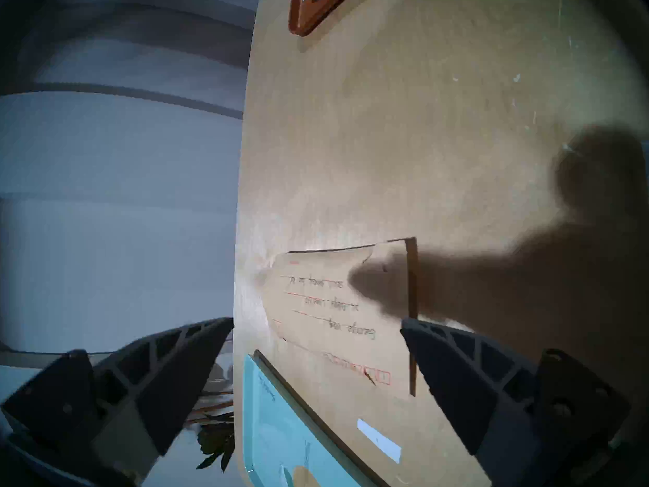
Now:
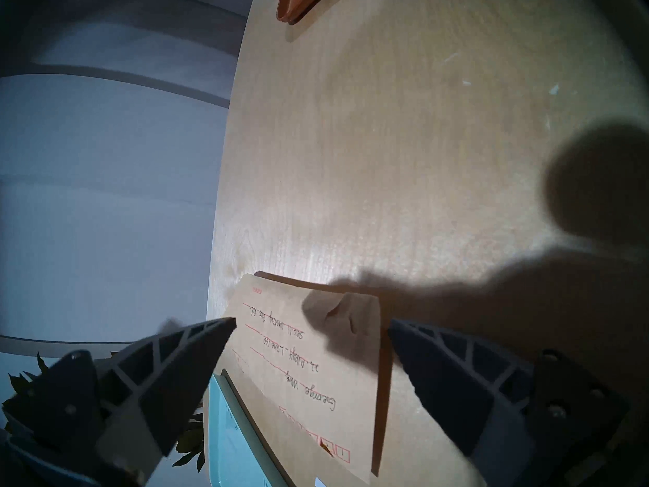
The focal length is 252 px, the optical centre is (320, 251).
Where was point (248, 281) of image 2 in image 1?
[284, 257]
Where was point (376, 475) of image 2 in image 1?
[414, 395]
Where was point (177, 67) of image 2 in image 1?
[178, 79]
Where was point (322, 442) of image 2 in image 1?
[365, 371]
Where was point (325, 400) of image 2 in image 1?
[366, 332]
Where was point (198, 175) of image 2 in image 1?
[207, 183]
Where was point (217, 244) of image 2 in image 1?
[242, 238]
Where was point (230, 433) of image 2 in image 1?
[266, 408]
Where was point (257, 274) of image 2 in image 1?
[290, 252]
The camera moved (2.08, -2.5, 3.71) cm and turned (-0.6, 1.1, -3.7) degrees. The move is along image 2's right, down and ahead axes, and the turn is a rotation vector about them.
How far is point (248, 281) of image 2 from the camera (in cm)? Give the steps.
Match in image 1: (284, 257)
Lens distortion: small
Corrected for the turn = (284, 257) rotated by (0.6, -1.1, 3.7) degrees = (279, 252)
Parallax in x = 279 − 248 = 31 px
Pixels from centre = 279 − 320 = -41 px
Depth = (focal length × move right − pixels from centre × move ahead) / parallax = (252 × 2.08 − (-41) × 3.71) / 31 = (524.16 − (-152.11)) / 31 = 676.27 / 31 = 21.8 cm
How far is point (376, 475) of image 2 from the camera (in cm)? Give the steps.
Match in image 1: (414, 395)
Lens distortion: too large to triangulate
Depth by eye ≈ 11.7 cm
